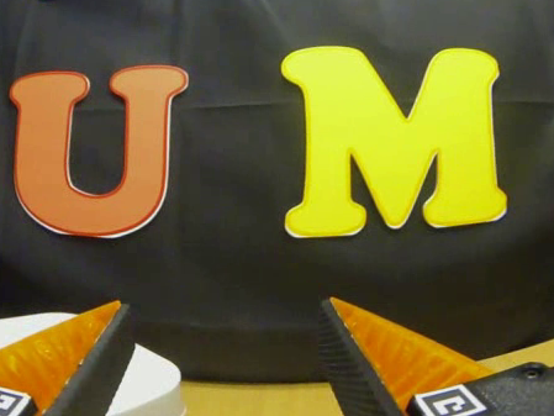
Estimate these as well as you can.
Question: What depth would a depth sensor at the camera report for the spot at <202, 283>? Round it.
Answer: 57 centimeters

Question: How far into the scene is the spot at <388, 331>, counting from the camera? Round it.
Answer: 13 centimeters

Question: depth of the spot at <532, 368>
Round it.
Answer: 8 centimeters

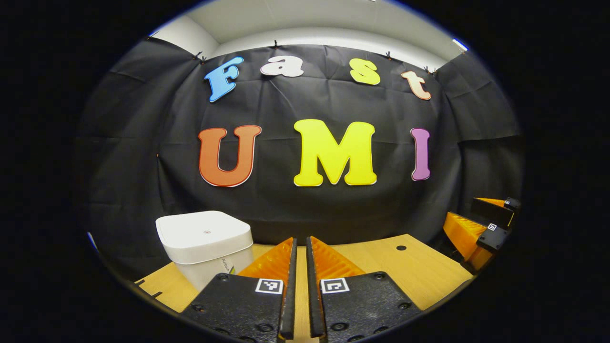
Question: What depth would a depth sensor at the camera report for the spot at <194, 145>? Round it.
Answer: 58 centimeters

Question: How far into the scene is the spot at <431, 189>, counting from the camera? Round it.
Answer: 60 centimeters

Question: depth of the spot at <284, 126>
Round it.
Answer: 59 centimeters

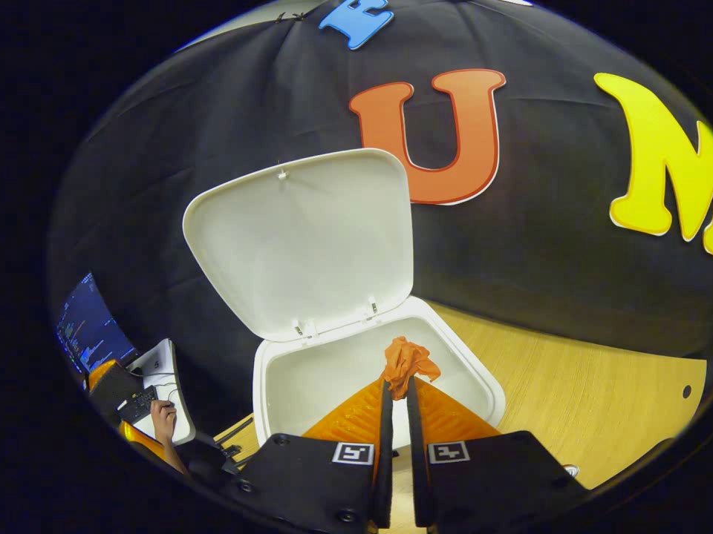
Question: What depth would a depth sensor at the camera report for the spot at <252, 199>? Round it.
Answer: 18 centimeters

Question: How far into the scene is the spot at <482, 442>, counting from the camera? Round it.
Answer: 5 centimeters

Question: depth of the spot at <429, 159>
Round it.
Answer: 43 centimeters

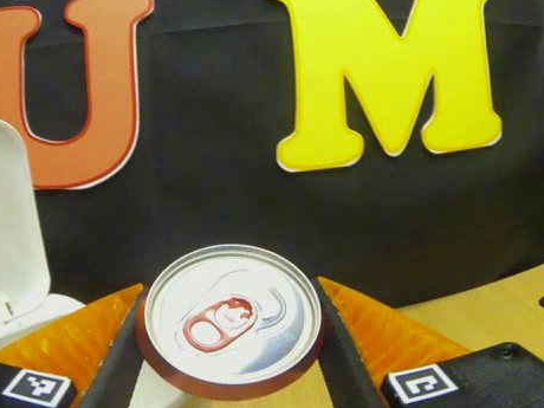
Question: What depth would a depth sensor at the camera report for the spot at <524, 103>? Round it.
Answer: 47 centimeters

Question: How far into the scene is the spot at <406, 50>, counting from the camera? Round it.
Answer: 43 centimeters

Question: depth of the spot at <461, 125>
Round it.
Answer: 47 centimeters

